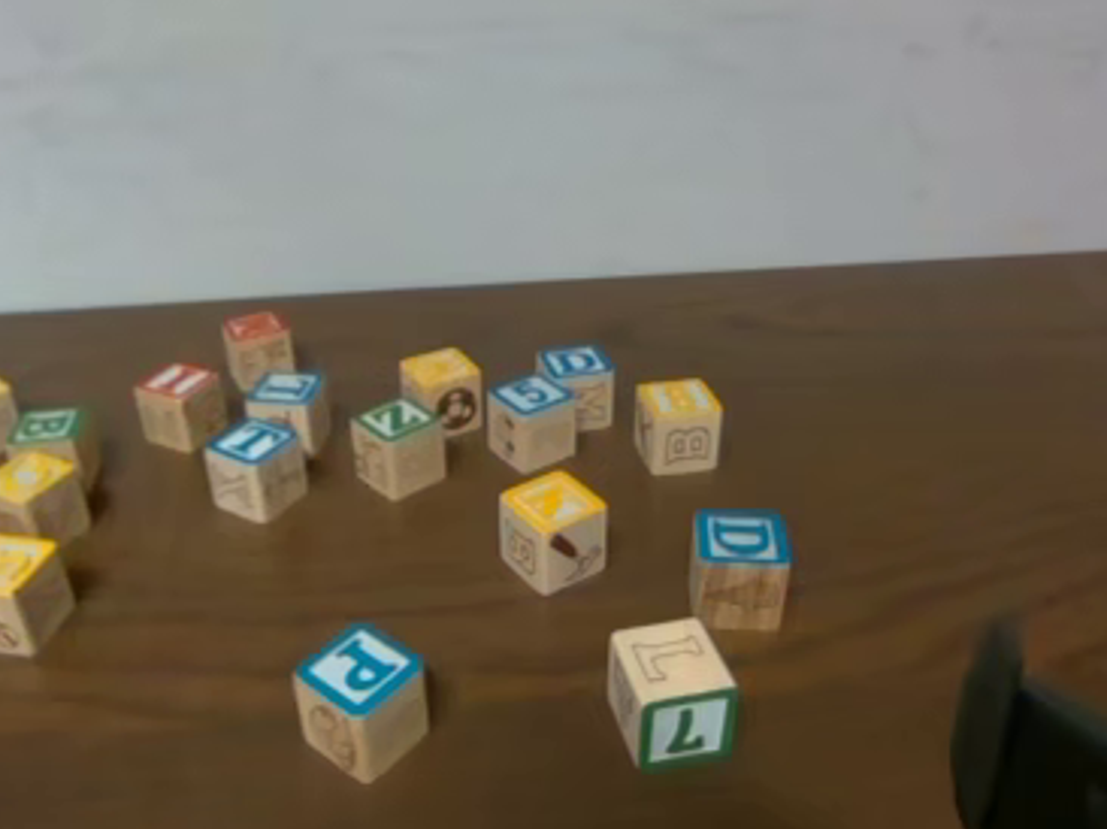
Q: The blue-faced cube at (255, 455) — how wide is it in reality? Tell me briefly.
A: Something like 0.040 m.
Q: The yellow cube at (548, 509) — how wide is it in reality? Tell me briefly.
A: Something like 0.039 m.
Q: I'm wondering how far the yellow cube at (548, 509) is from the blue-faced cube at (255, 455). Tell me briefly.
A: About 0.125 m.
